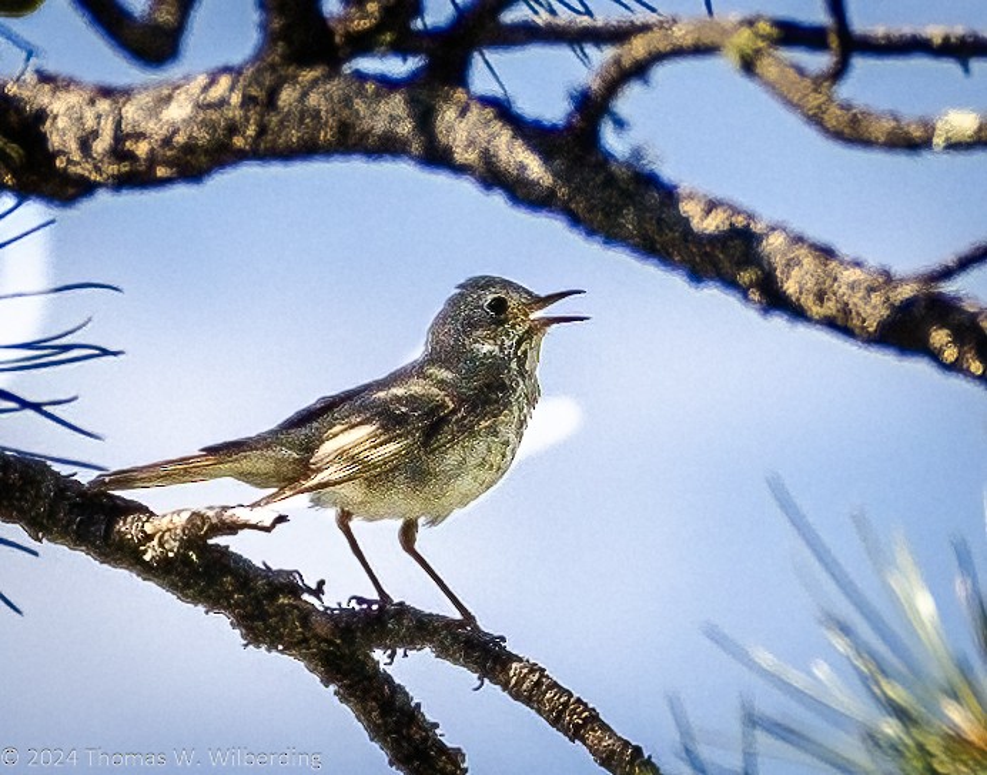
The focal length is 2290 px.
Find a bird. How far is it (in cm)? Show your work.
Location: (400, 426)
Opposite edges: (91, 485), (588, 318)
Apparent size = sqrt((588 - 91)^2 + (485 - 318)^2) = 524 px
Physical size ≈ 16.6 cm
Depth = focal length * physical size / apparent size = 2290 * 16.6 / 524 = 72.5 cm
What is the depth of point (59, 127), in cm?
68.9
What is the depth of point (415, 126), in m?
0.640
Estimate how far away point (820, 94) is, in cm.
62.1
